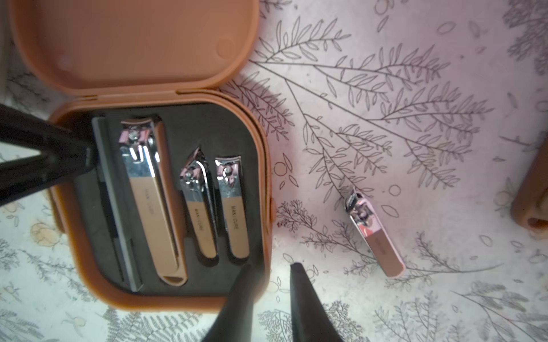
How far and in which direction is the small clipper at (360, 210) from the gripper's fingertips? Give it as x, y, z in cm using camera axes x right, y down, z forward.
(4.4, -3.1, 0.1)
